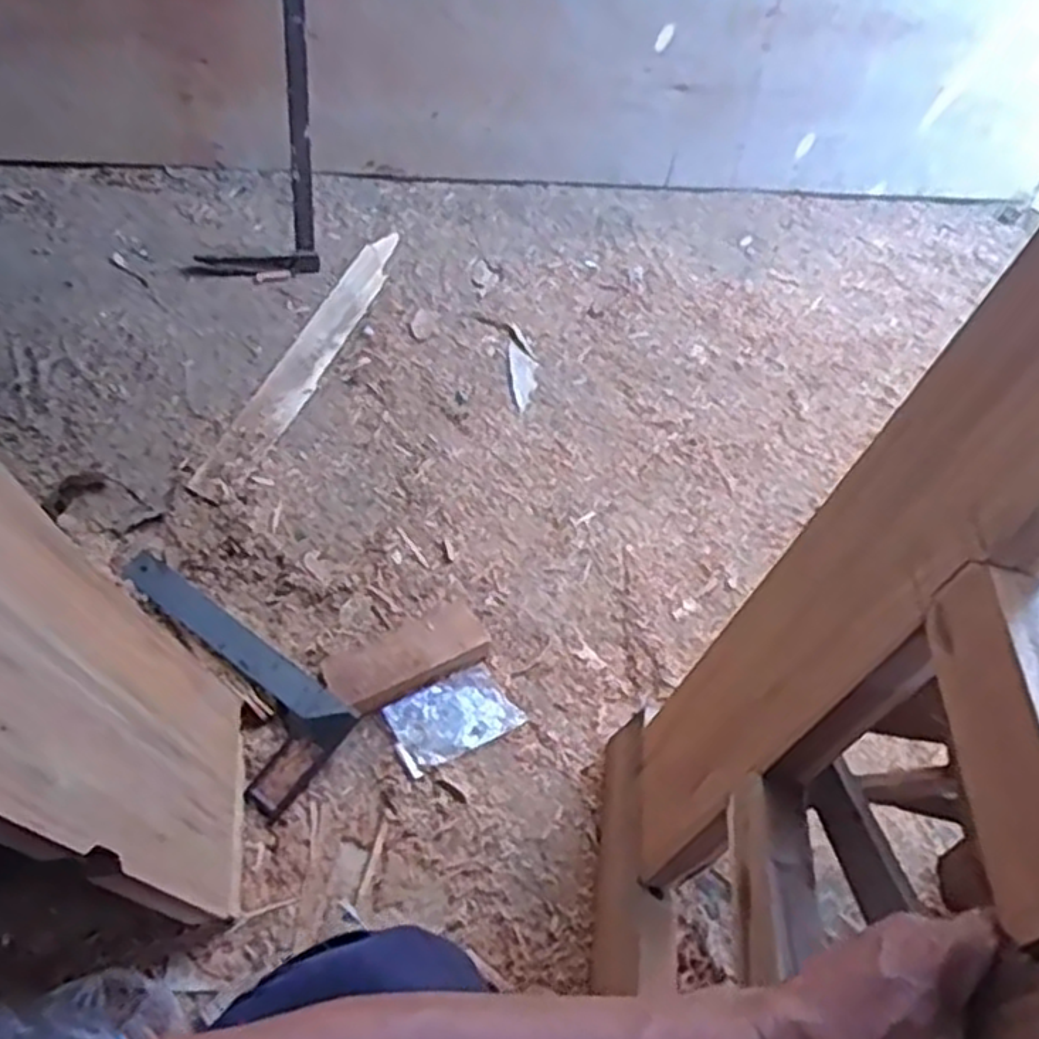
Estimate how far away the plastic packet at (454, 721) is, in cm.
94.4
